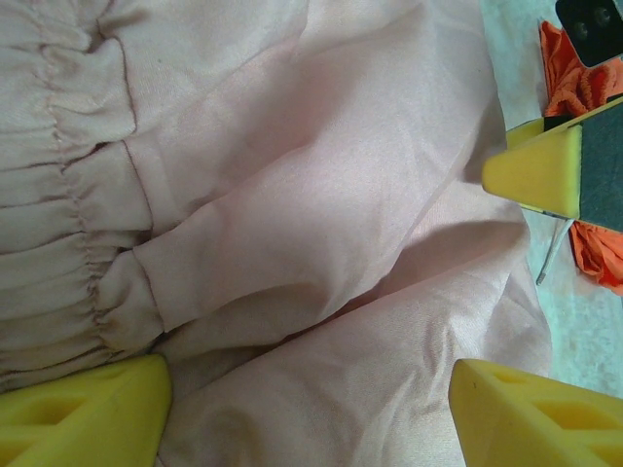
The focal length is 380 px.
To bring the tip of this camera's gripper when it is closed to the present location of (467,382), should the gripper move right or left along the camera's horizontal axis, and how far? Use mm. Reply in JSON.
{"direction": "right", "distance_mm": 36}

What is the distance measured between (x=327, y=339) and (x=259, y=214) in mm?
41

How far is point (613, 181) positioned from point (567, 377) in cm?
29.0

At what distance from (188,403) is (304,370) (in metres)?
0.030

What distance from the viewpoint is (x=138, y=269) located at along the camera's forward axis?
88 mm

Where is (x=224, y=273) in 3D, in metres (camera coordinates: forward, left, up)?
(0.095, 0.020, -0.009)

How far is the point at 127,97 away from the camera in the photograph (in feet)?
0.278

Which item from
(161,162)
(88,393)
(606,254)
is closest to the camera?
(88,393)

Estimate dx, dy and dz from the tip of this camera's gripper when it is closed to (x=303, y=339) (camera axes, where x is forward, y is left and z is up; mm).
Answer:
(15, 1, 5)

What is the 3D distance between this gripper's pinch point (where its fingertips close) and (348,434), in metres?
0.019

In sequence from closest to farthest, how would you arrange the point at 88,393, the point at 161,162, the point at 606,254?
the point at 88,393, the point at 161,162, the point at 606,254

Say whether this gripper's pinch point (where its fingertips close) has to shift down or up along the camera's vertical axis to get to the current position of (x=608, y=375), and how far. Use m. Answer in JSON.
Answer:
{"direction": "down", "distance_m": 0.131}

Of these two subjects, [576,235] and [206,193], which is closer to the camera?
[206,193]

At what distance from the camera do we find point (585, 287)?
1.413ft

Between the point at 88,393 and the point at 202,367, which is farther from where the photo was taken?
the point at 202,367

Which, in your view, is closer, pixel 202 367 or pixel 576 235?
pixel 202 367

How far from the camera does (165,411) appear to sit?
9.4cm

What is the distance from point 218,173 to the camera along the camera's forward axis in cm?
10.2

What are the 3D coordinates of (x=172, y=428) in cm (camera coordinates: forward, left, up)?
(9.3, 3.2, -4.7)

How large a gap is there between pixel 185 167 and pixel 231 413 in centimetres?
6.2

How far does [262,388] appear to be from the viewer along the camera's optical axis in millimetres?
97

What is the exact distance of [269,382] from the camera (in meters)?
0.098

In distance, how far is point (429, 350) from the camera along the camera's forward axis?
117mm

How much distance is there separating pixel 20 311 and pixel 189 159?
0.161 feet

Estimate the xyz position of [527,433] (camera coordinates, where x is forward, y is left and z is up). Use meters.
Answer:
(0.063, -0.037, -0.033)

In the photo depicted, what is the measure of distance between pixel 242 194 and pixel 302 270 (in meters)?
0.025

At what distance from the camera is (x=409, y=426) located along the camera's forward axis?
0.347 feet
